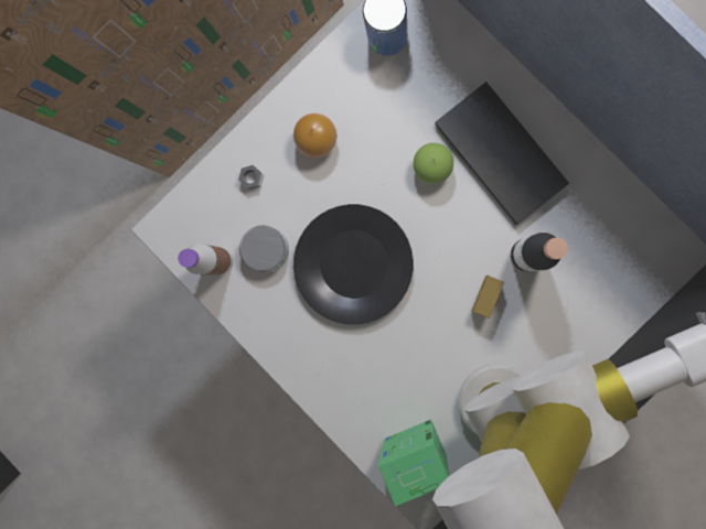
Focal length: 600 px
[request] How far off is the nut located at x=246, y=172 from the block located at x=488, y=297 (centimetres)?
[reply] Just about 49.0 centimetres.
[request] Depth-wise, which is further back, the plate located at x=353, y=263 or the spot at x=640, y=513?
[reply] Probably the spot at x=640, y=513.
[request] What's the camera's distance to the box located at x=413, y=463 (centimetres)?
[reply] The box located at x=413, y=463 sits about 91.0 centimetres away.
[request] In this picture, how far from the camera is the block located at x=488, y=297 (centimetres)?
[reply] Looks like 101.8 centimetres.
[request] Give me the range from the camera to the nut located at x=246, y=172. (Unit: centimetres)
[reply] 110.1 centimetres, roughly.
[request] Need depth of the spot at x=573, y=496 from the camera. (Unit: centimetres)
[reply] That's 172.6 centimetres.
[request] Is it the spot at x=308, y=249 or the spot at x=221, y=337 that's farther from the camera?
[reply] The spot at x=221, y=337 sits farther back.
